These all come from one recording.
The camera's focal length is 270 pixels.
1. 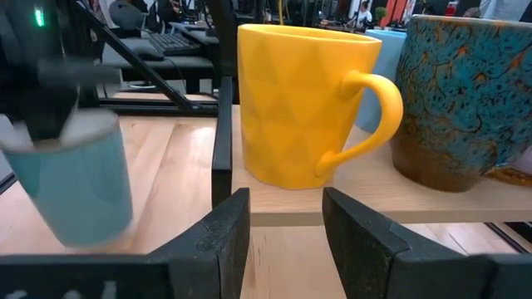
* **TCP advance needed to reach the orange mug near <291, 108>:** 5.6 centimeters
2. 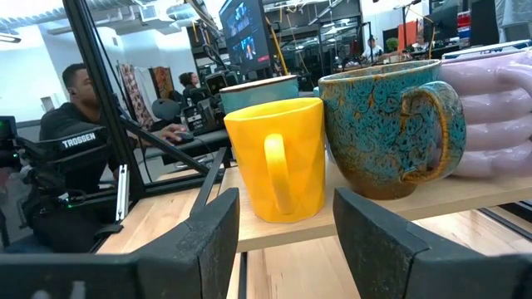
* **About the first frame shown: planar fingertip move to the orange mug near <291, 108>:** 0.5 centimeters right and 2.4 centimeters up
